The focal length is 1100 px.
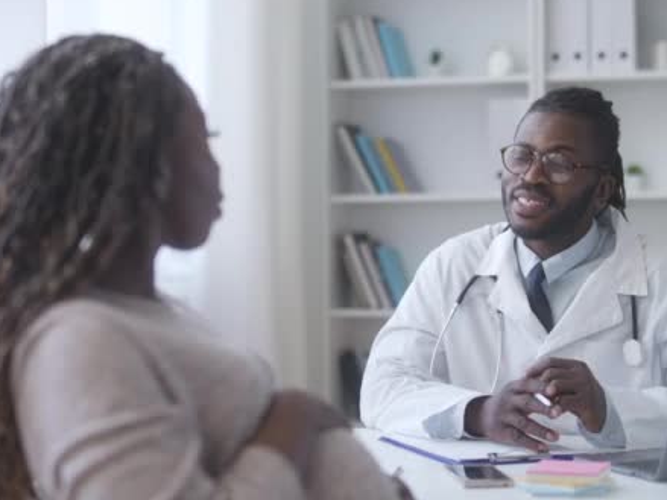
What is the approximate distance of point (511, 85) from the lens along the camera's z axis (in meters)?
3.82

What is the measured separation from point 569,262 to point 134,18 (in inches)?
62.1

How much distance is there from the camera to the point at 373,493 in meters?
1.02

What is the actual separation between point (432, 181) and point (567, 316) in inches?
80.2

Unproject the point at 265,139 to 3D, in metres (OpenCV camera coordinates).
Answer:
(-0.21, -0.35, 3.46)

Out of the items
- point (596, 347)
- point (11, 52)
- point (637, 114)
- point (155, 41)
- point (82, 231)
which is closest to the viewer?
point (82, 231)

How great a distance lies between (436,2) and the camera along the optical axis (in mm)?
3910

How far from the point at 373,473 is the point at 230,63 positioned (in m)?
2.50

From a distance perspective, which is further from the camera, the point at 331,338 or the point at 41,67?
the point at 331,338

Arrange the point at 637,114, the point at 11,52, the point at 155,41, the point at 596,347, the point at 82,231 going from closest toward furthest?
the point at 82,231 < the point at 596,347 < the point at 11,52 < the point at 155,41 < the point at 637,114

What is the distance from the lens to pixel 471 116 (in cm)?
388

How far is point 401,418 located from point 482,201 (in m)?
2.10

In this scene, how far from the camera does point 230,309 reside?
3.34 metres

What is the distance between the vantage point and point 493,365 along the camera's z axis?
79.7 inches

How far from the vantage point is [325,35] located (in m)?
3.78

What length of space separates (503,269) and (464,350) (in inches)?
6.5

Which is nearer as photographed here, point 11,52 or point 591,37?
point 11,52

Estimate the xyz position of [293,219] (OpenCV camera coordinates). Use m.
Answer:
(-0.13, -0.10, 3.63)

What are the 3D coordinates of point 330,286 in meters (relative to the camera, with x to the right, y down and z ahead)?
(-0.01, 0.13, 3.84)

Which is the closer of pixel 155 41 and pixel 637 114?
pixel 155 41

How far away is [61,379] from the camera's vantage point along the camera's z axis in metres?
0.86

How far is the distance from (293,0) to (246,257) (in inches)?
35.6

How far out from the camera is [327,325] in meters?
3.81
